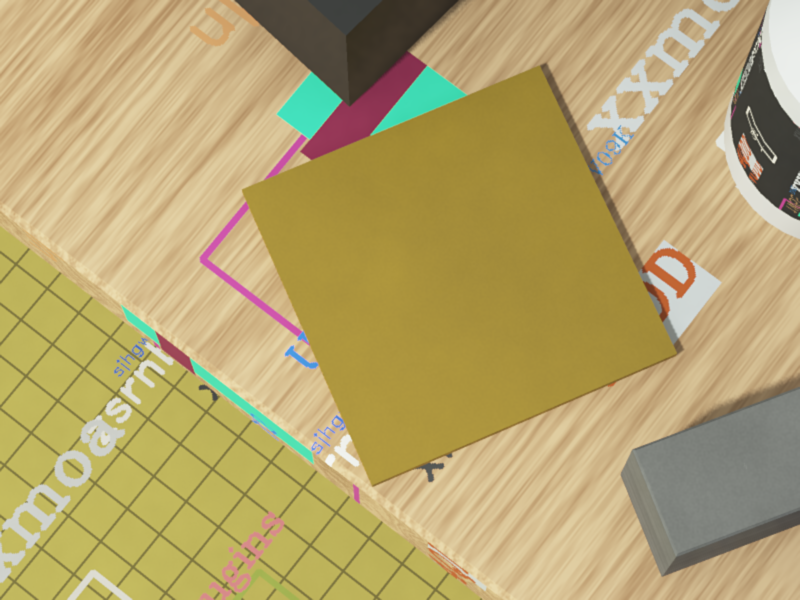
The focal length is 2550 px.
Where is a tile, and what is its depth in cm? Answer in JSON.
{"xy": [457, 275], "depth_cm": 70.0}
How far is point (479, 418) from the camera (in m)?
0.690
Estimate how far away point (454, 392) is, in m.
0.692
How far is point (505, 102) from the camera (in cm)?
71.2
